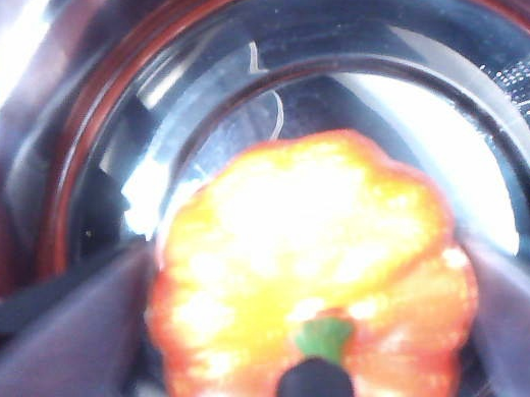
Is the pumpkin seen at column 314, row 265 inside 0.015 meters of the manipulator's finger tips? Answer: no
